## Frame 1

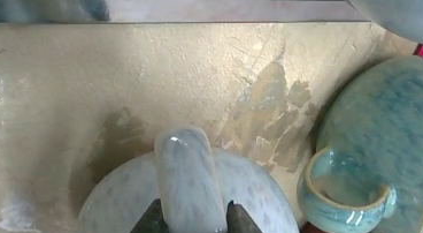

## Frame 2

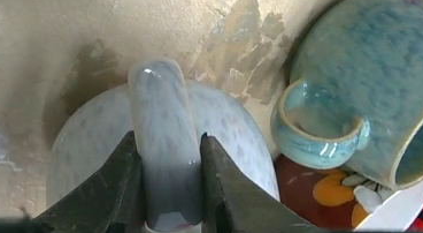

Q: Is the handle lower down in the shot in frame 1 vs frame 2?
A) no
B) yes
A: B
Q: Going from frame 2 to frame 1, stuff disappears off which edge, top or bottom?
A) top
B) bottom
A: B
